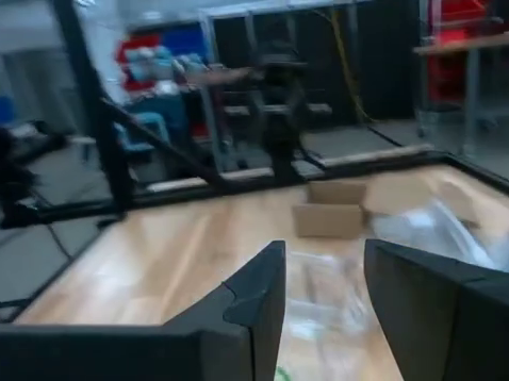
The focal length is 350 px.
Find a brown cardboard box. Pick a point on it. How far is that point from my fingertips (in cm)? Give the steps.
Where the fingertips would meet: at (326, 252), depth ≈ 10.9 cm
Brown cardboard box: at (329, 216), depth ≈ 50.0 cm
Ahead = object depth - fingertip depth = 50.0 - 10.9 = 39.1 cm
Right of the fingertips ≈ 4.3 cm
Down from the fingertips ≈ 1.5 cm
Total distance = √(ahead² + right² + down²) = √(39.1² + 4.3² + 1.5²) = 39.4 cm
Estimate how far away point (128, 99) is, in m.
2.605
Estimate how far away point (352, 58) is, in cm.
418.8
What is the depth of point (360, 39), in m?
4.125
